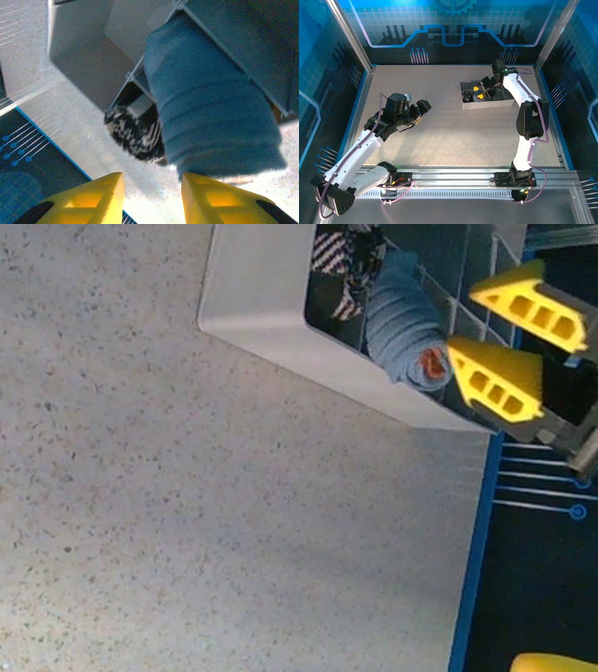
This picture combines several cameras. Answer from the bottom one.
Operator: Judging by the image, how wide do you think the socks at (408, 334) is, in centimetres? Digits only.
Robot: 4.4
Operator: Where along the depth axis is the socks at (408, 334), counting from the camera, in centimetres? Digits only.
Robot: 38.0
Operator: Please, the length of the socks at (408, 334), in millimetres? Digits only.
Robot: 90
